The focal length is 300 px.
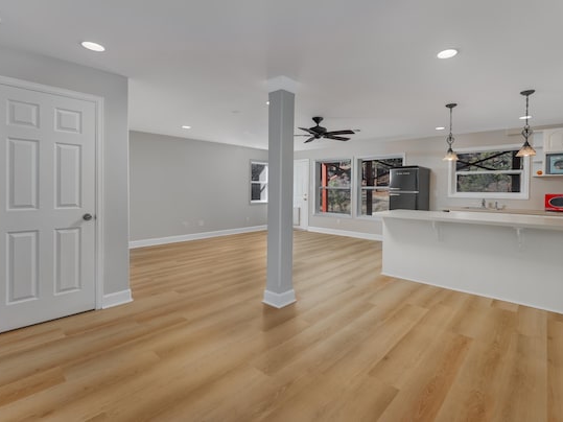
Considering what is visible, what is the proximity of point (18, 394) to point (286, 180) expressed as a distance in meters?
2.54

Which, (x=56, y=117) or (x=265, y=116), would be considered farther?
(x=265, y=116)

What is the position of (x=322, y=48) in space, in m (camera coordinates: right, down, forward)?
(0.35, -1.37, 2.49)

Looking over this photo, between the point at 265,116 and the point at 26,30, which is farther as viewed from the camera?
the point at 265,116

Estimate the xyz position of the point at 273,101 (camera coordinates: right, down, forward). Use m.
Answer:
(-0.08, -1.19, 3.25)

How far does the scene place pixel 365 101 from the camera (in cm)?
393

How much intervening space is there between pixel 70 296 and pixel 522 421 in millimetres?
3662

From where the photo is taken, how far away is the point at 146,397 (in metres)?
1.84

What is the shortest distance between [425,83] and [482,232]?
1.88 metres

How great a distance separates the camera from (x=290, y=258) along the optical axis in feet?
10.9

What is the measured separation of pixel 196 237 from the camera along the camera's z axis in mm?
7314

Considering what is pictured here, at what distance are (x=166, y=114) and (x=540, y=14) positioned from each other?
462 cm

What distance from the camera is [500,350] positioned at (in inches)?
88.0

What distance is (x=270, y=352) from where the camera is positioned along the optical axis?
90.5 inches

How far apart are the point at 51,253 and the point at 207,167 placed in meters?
4.80

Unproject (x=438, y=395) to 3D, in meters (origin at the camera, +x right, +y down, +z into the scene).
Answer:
(0.97, 1.13, 1.77)

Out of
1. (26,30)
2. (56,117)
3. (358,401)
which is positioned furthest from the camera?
(56,117)

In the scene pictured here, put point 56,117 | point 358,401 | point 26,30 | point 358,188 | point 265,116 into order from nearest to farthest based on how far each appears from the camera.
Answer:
point 358,401
point 26,30
point 56,117
point 265,116
point 358,188

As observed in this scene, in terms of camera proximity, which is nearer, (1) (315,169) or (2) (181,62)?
(2) (181,62)

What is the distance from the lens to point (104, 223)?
3201 mm

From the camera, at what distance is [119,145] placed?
10.7 ft

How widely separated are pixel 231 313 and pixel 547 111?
16.7 ft

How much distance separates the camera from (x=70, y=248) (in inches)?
118
